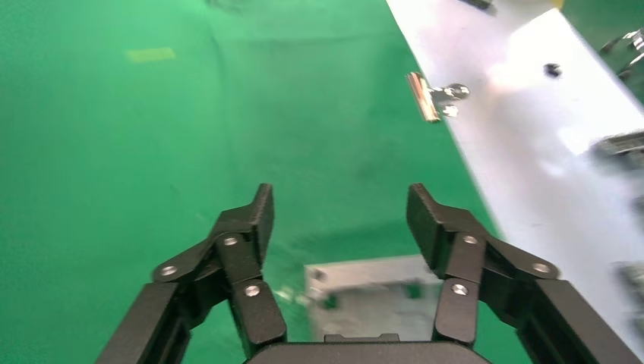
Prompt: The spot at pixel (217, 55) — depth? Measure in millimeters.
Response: 387

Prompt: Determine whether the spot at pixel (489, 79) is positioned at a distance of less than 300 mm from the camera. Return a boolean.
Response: false

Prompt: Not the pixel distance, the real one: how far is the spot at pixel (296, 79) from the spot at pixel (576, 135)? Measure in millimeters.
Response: 401

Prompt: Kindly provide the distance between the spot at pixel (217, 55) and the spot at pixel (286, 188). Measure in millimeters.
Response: 203

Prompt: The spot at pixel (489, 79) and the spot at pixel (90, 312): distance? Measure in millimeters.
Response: 564

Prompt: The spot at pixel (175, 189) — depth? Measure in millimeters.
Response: 286

